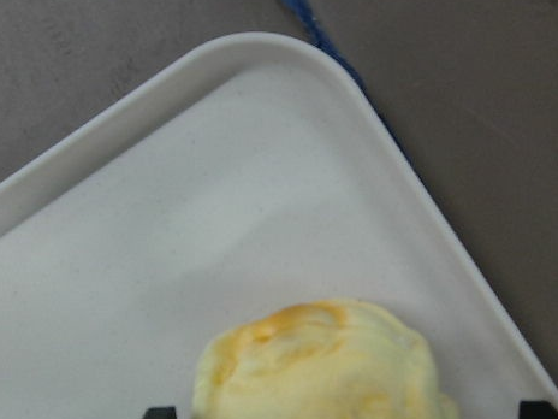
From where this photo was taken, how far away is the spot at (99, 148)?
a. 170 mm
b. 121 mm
a
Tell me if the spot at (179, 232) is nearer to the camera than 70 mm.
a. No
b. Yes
a
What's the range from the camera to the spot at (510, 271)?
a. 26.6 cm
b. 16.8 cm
b
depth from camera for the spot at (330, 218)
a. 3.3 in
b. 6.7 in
b
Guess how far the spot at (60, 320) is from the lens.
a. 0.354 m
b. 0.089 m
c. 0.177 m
c
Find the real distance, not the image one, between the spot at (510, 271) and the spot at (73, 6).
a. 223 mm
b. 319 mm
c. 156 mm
c
